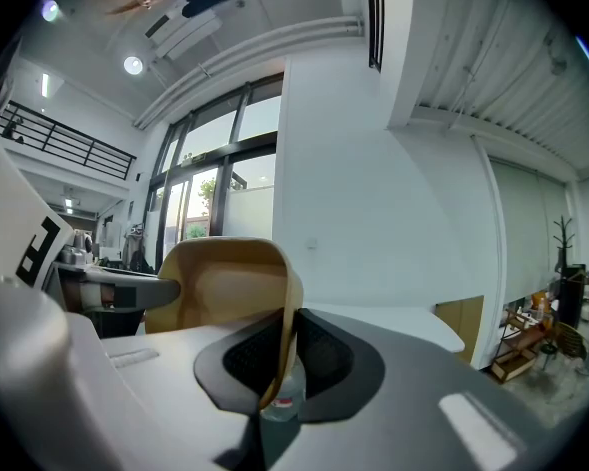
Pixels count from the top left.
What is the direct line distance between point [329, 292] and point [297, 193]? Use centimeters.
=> 90.8 centimeters.
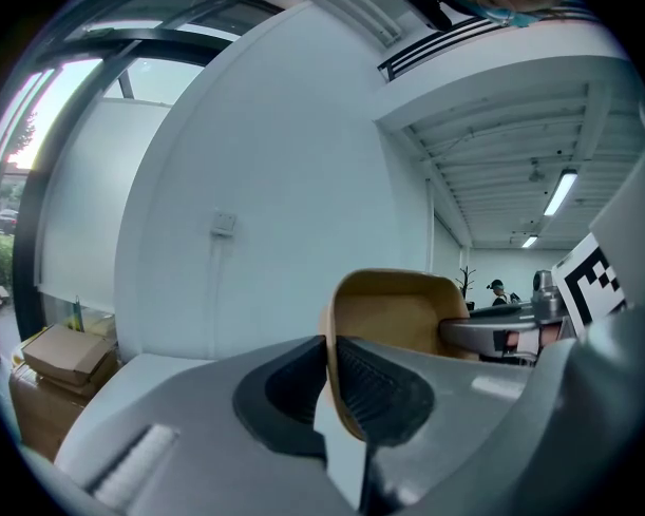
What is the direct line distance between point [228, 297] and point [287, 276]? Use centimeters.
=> 24.6 centimeters.
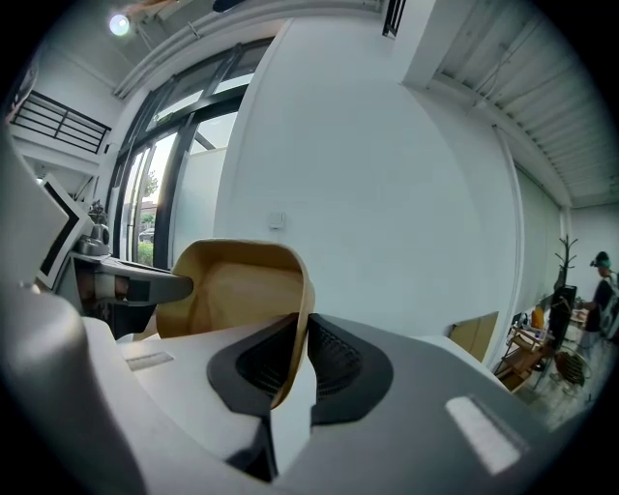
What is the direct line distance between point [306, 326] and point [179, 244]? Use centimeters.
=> 165.5 centimeters.
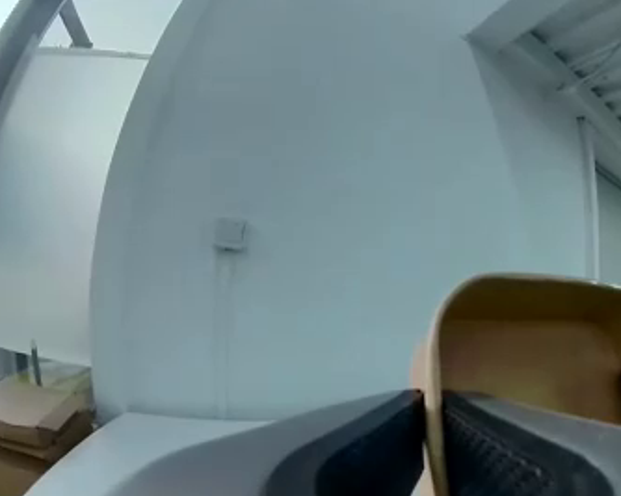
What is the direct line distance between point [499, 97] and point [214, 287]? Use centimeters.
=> 142.5 centimeters.
